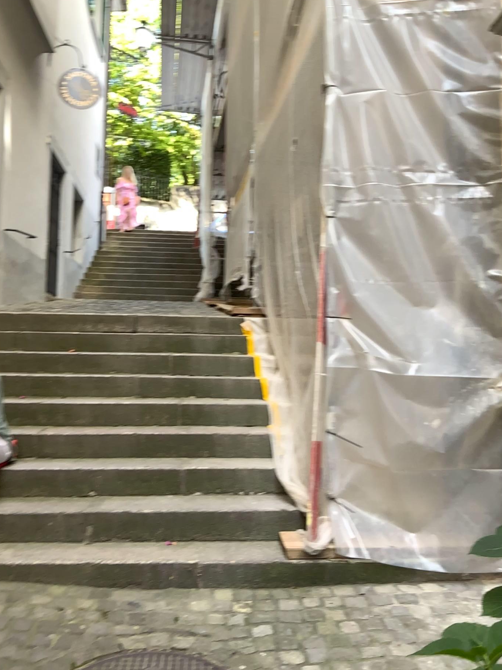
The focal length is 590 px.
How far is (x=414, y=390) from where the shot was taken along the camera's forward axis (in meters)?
2.91

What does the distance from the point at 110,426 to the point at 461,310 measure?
2357 millimetres

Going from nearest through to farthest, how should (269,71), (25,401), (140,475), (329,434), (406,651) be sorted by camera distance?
(406,651)
(329,434)
(140,475)
(25,401)
(269,71)

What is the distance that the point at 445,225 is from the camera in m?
3.00

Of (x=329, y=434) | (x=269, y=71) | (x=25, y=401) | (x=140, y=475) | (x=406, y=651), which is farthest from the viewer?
(x=269, y=71)

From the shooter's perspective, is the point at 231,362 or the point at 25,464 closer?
the point at 25,464

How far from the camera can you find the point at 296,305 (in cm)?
379

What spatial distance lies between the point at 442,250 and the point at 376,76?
38.8 inches

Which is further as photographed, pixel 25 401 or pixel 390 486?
pixel 25 401

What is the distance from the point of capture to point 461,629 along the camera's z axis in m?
0.95

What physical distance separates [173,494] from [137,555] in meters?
0.46

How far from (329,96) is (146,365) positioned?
2.53 metres

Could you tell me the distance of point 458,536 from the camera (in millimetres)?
2878

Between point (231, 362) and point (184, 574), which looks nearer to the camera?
point (184, 574)

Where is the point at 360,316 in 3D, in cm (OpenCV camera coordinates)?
(56, -10, 302)

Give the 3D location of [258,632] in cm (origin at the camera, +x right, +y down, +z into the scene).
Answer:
(3, 121, 239)

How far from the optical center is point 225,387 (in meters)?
4.49

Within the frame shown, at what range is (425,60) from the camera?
3.04m

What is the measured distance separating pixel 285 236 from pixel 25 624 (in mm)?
2754

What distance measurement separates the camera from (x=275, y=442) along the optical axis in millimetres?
3790

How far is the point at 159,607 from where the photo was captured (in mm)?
2568

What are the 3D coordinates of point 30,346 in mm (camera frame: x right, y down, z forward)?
(-1776, 92, 4752)

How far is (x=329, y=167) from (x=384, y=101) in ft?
1.46
